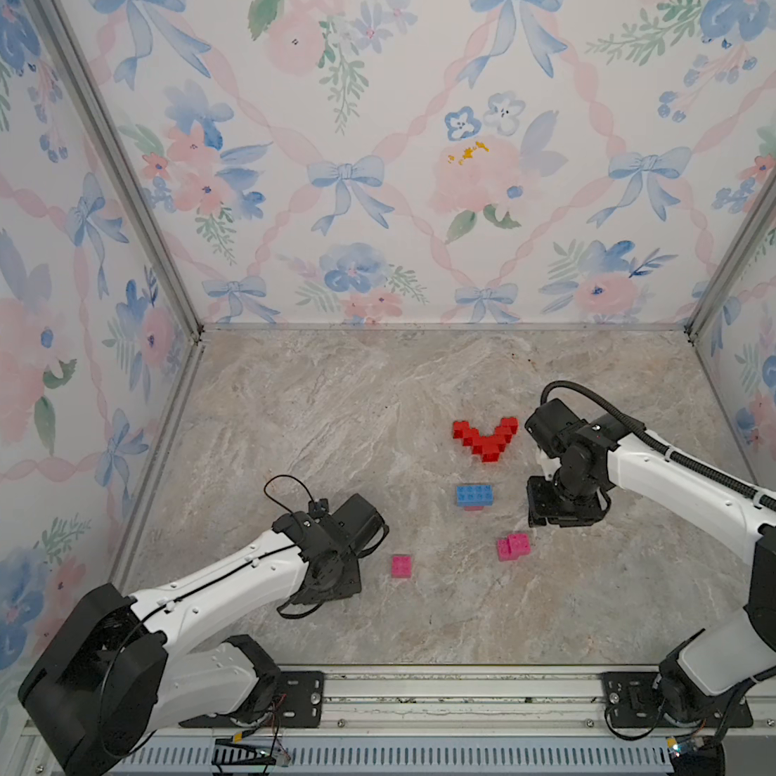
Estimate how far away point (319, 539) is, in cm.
61.3
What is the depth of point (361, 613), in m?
0.835
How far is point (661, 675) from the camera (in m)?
0.699
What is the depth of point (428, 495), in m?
0.970
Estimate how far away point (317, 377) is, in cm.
114.3
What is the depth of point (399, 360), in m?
1.174
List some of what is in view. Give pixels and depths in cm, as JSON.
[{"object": "red 2x4 lego brick", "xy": [482, 443], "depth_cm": 100.9}]
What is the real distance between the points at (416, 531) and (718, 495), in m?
0.529
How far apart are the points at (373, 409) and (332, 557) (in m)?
0.498
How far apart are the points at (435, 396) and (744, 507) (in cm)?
68.0
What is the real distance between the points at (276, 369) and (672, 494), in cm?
85.3
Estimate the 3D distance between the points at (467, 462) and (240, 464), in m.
0.435
